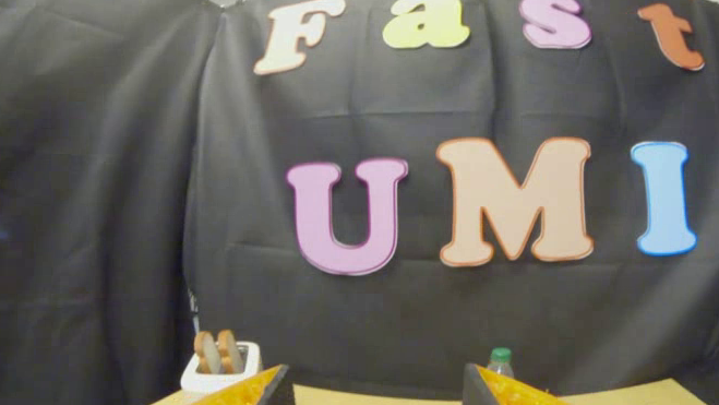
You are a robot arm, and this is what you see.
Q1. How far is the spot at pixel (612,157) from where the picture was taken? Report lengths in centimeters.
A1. It's about 68.7 centimeters away.

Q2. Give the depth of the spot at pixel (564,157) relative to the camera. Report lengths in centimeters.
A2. I'd estimate 72.9 centimeters.

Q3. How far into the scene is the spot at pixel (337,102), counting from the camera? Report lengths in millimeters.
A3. I'd estimate 955 millimeters.

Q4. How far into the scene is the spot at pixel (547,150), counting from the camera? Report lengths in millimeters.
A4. About 747 millimeters.

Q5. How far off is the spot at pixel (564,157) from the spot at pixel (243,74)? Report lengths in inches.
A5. Close to 39.2 inches.

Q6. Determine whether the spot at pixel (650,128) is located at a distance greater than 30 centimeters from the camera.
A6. yes

